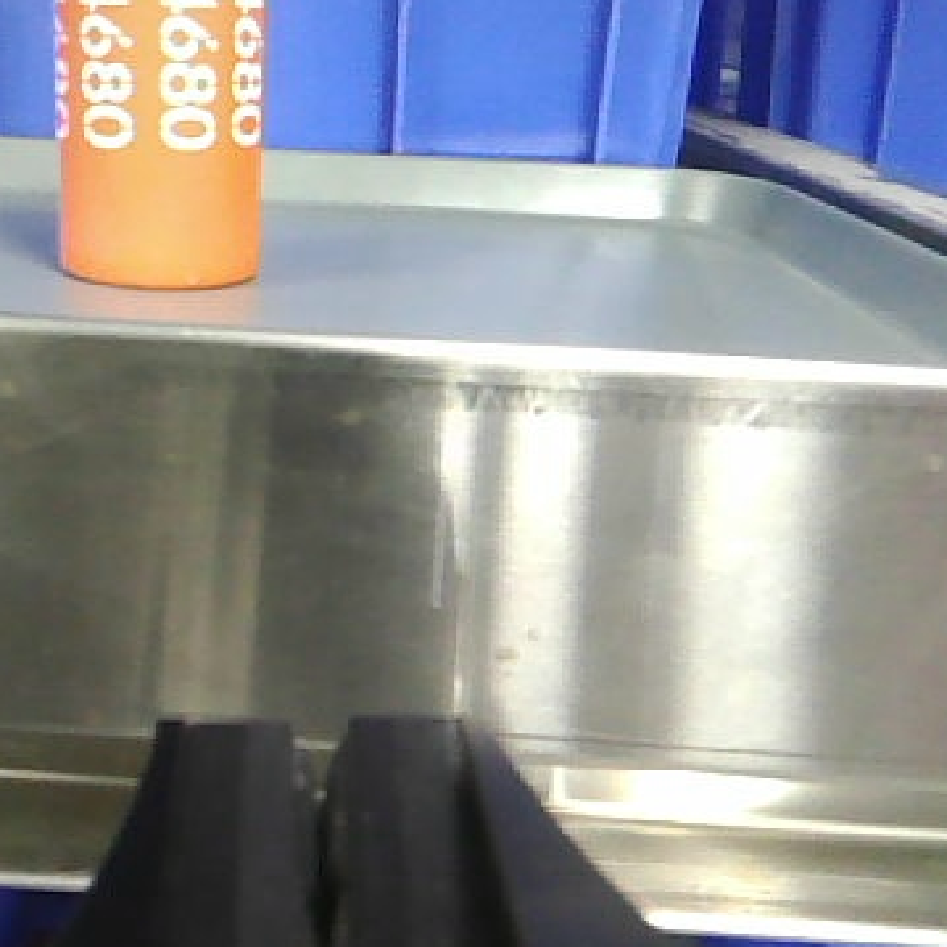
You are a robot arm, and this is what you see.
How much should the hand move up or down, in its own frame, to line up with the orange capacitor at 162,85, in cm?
4.5 centimetres up
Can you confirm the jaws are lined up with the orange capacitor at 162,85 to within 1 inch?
No
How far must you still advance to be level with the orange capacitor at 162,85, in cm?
17.9 centimetres
